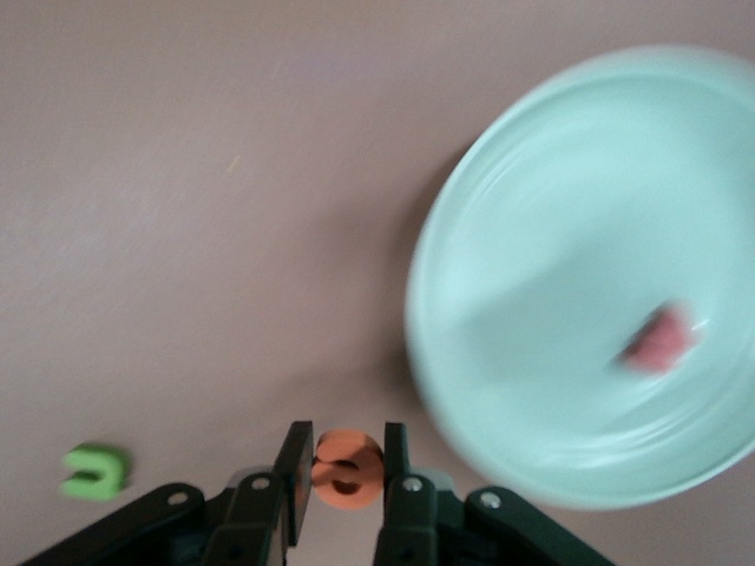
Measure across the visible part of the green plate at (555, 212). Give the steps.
Physical span ≈ 20.8 cm
Edges: (580, 65), (580, 508)
Apparent span = 508 - 65 = 443 px
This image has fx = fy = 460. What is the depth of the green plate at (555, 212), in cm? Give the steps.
Distance from the camera = focal length × physical span / apparent span = 460 × 20.8 / 443 = 21.6 cm
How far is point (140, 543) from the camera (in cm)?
9.6
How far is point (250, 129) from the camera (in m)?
0.198
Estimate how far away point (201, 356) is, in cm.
21.4
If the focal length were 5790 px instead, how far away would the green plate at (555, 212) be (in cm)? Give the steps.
Distance from the camera = focal length × physical span / apparent span = 5790 × 20.8 / 443 = 271.9 cm
